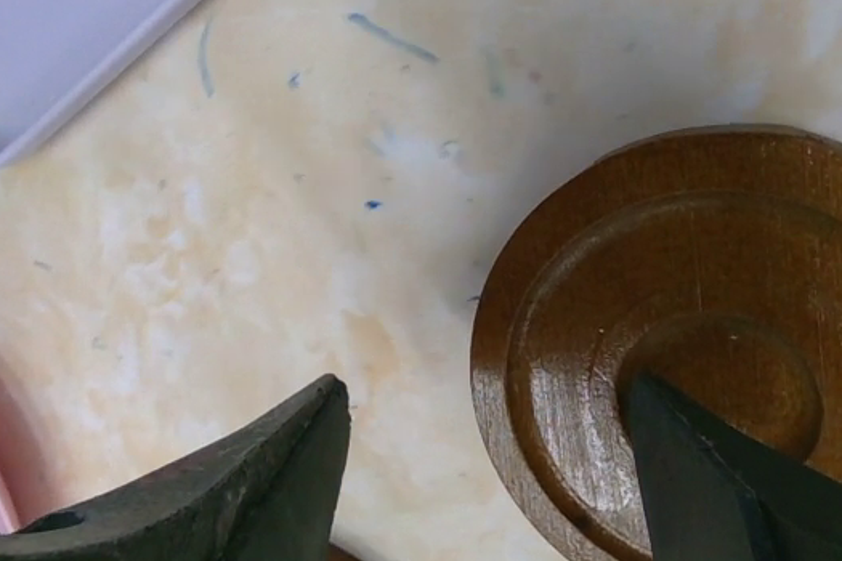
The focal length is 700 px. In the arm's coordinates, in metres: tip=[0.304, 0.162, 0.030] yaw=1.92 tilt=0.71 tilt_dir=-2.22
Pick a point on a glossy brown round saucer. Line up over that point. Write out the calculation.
Glossy brown round saucer: pixel (740, 263)
Going straight down, the gripper lands at: (506, 377)
Offset right in the image ≈ 0.046 m
Offset up in the image ≈ 0.031 m
Image right, in the arm's axes = (cos(yaw), sin(yaw)) = (cos(1.92), sin(1.92)) = (-0.342, 0.940)
Image up, in the arm's axes = (-sin(yaw), cos(yaw)) = (-0.940, -0.342)
Move = offset right × image right + offset up × image up = 0.046 × (-0.342, 0.940) + 0.031 × (-0.940, -0.342) = (-0.045, 0.033) m
New position = tip + move = (0.304, 0.162) + (-0.045, 0.033) = (0.259, 0.195) m
Length of the move = √((-0.045)² + 0.033²) = 0.056 m
Lined up to begin with (within 0.02 m)? 0.056 ≥ 0.02, so no
